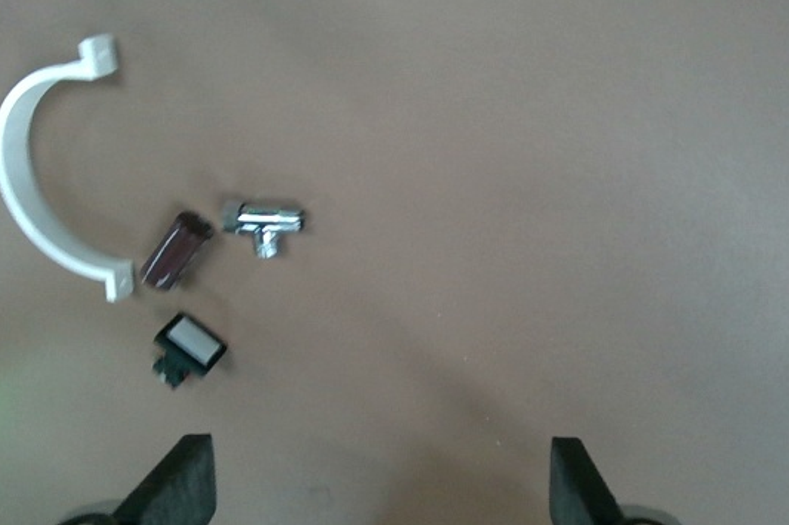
fingertip-to-curved white strip located at <33, 215> distance:
0.416 m
